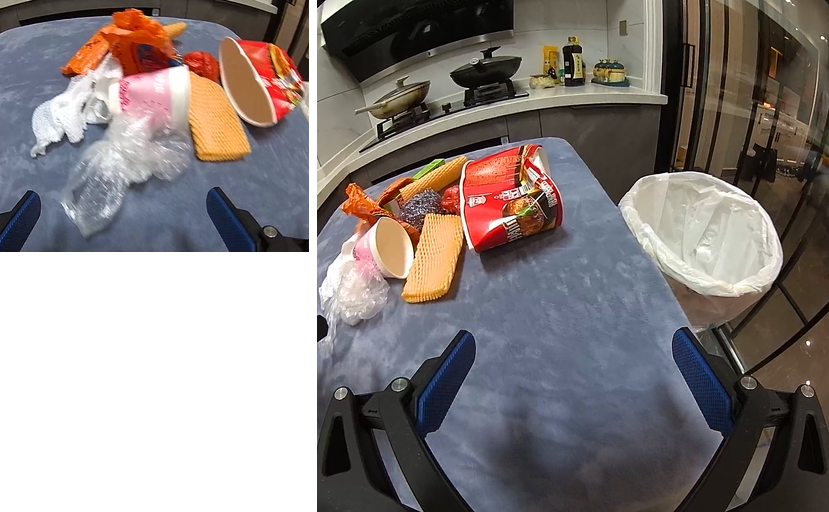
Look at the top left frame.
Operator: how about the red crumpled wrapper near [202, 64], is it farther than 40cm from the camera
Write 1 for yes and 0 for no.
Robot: 0
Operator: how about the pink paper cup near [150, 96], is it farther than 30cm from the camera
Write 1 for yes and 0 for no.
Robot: 0
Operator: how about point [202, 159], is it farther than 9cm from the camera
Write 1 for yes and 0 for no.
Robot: 1
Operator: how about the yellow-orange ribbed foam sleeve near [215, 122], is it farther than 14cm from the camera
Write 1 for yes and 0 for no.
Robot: 1
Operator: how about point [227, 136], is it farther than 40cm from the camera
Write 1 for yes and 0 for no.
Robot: 0
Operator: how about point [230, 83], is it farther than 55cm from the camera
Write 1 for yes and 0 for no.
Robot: 0
